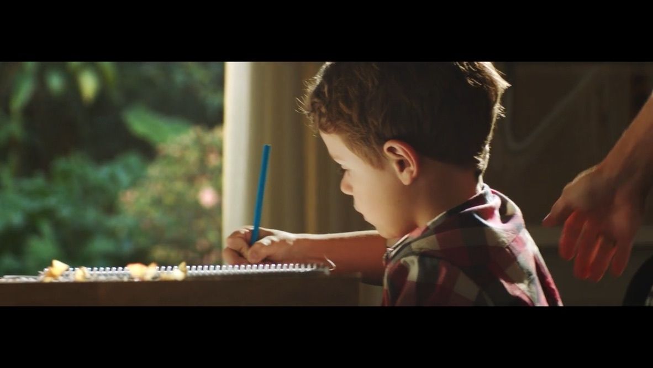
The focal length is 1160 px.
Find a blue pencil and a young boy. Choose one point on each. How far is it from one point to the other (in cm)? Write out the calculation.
Blue pencil: at (260, 193), depth ≈ 150.2 cm
Young boy: at (416, 187), depth ≈ 137.9 cm
Difference in the image plane ≈ 19.4 cm
Depth difference = 150.2 − 137.9 = 12.3 cm
Distance = √(difference in the image plane² + depth difference²) = √(19.4² + 12.3²) = 23.0 cm
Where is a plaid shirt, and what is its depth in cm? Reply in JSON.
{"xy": [470, 260], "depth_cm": 132.0}
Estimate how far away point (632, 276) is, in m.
1.41
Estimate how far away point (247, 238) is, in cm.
146.7
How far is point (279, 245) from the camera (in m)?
1.47
